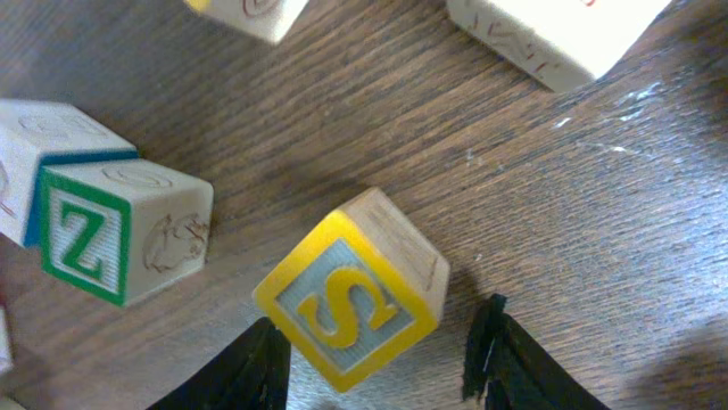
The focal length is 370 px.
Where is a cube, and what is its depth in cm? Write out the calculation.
Pixel: (349, 296)
Opposite edges: (307, 236), (410, 346)
Size in pixels = √((410 - 307)² + (346 - 236)²) = 151 px
Real size ≈ 3.0 cm
Distance = focal length × real size / size in pixels = 370 × 3.0 / 151 = 7.4 cm
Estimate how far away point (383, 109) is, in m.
0.100
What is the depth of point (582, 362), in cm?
9.7
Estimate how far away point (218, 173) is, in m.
0.119
